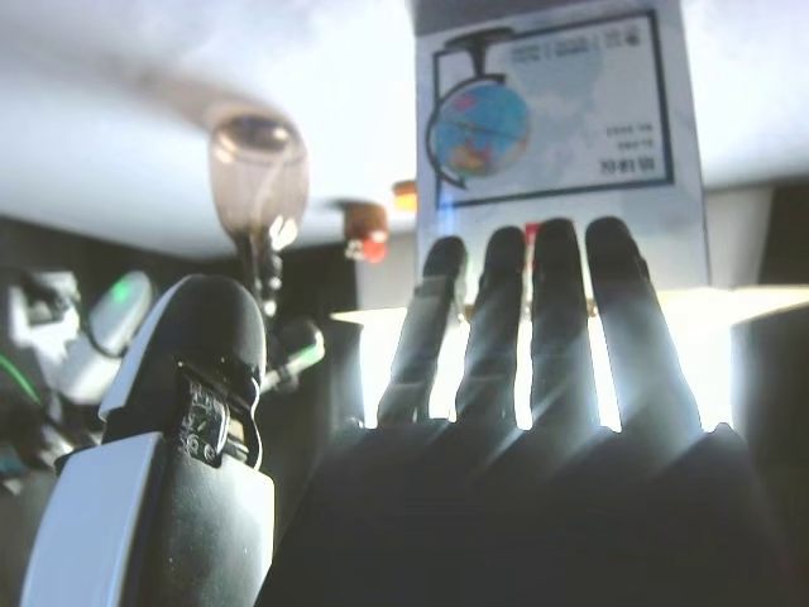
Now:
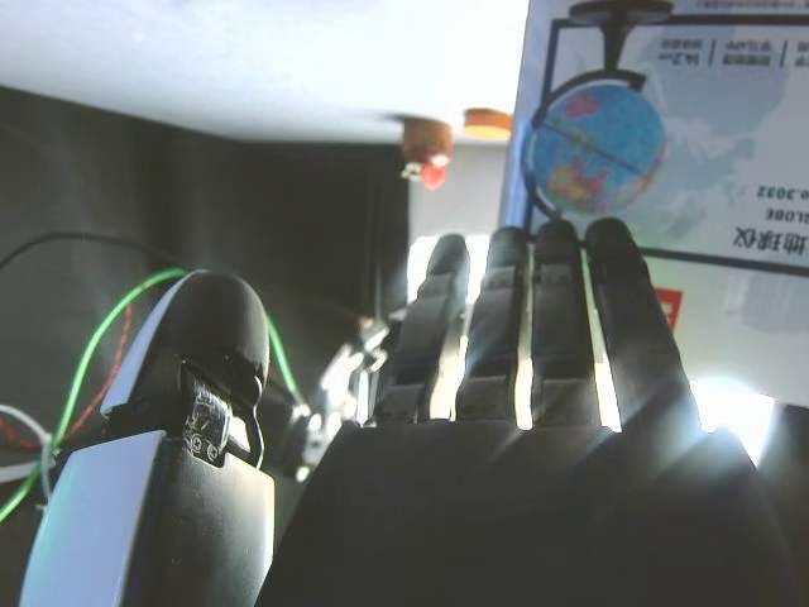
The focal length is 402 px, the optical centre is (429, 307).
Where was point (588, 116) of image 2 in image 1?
[470, 108]
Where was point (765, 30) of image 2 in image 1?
[579, 31]
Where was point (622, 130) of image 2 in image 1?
[497, 112]
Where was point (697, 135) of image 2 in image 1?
[552, 105]
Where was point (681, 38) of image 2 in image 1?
[525, 46]
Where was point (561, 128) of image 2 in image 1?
[452, 120]
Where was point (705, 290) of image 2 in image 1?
[591, 213]
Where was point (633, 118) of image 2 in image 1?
[504, 102]
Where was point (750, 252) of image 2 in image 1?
[615, 177]
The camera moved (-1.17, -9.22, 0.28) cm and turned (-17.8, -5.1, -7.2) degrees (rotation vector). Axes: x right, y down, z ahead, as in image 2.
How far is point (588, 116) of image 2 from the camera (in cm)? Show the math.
In image 1: (470, 108)
Lens distortion: small
With the camera's turn undone = (470, 108) rotated by (17.8, 5.1, 7.2) degrees = (562, -77)
Shift in y = -77 - 116 = -193 px
Pixels from centre = -77 - 307 = -384 px
Depth = (focal length · move down - pixels from centre · move ahead) / shift = (402 · (-9.22) - (-384) · 0.28) / (-193) = (-3706.44 - (-107.52)) / (-193) = -3598.92 / (-193) = 18.6 cm
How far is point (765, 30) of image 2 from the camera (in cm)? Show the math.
In image 1: (579, 31)
Lens distortion: too large to triangulate
Depth ≈ 15.6 cm
